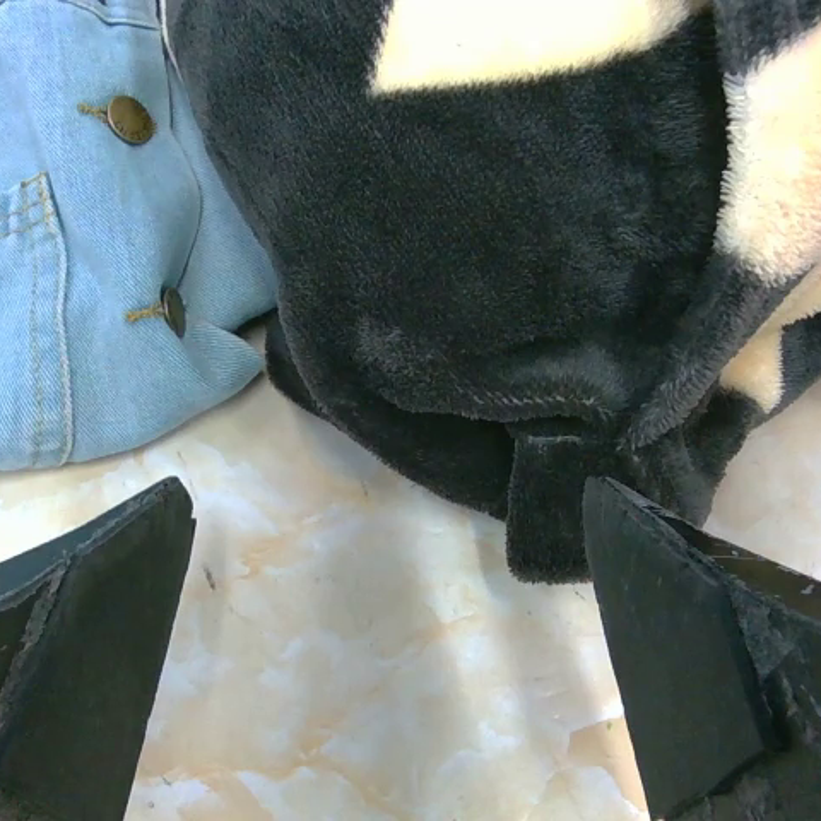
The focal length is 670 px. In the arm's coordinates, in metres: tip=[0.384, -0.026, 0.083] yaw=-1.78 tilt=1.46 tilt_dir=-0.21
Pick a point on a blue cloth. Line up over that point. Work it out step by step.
Blue cloth: pixel (4, 235)
Where the gripper would land: (395, 593)
Error right in the picture ~ -0.130 m
Error up in the picture ~ 0.104 m
Picture right, in the arm's axes = (cos(yaw), sin(yaw)) = (cos(-1.78), sin(-1.78)) = (-0.208, -0.978)
Picture up, in the arm's axes = (-sin(yaw), cos(yaw)) = (0.978, -0.208)
Move = error right * picture right + error up * picture up = -0.130 * (-0.208, -0.978) + 0.104 * (0.978, -0.208) = (0.129, 0.106) m
Goal = tip + move = (0.384, -0.026) + (0.129, 0.106) = (0.513, 0.080) m
Length of the move = sqrt(0.129**2 + 0.106**2) = 0.167 m
Lined up to begin with (within 0.02 m)? 0.167 >= 0.02, so no
